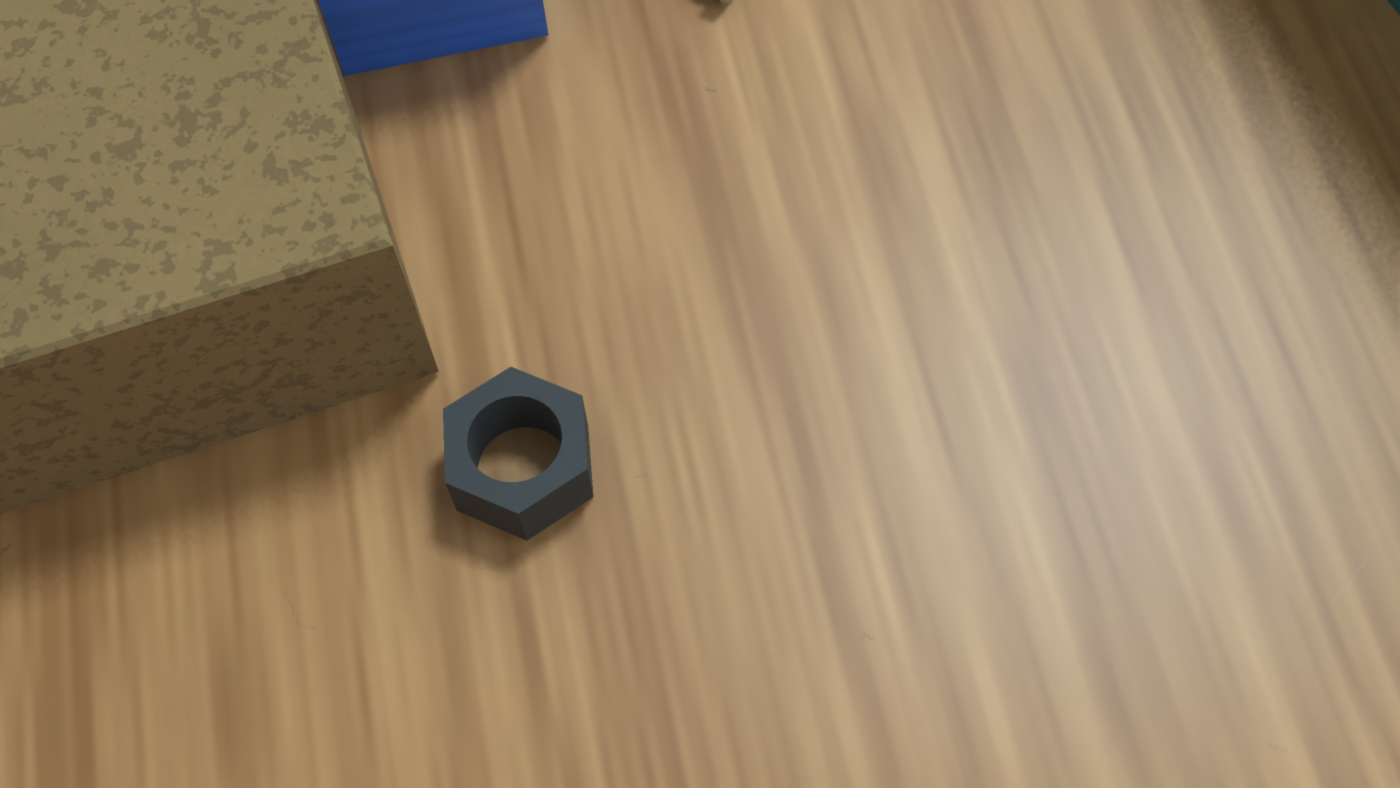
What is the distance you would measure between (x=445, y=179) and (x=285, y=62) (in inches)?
1.57

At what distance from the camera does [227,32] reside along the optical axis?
0.712 ft

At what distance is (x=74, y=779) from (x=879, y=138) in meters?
0.15

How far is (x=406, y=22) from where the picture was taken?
0.25m

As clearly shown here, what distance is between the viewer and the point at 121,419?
21.5 cm

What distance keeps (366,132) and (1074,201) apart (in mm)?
111

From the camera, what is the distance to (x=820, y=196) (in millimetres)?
247

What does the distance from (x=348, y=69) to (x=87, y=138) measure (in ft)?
0.18

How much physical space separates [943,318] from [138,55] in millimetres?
119

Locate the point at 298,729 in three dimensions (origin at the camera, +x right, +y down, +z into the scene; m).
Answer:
(-0.053, 0.044, 0.211)

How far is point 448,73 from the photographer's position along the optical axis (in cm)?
25.9

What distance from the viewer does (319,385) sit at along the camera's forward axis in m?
0.23

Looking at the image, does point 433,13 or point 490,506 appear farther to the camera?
point 433,13

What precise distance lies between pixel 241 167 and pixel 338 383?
35 mm

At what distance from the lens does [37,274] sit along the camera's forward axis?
0.20 meters

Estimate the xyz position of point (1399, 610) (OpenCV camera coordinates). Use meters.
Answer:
(0.094, 0.029, 0.215)

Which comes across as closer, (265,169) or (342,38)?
(265,169)

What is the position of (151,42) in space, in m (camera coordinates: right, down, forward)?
(-0.074, -0.047, 0.217)

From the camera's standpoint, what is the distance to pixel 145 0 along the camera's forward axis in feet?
0.72

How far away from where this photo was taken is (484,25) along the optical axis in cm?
25.5
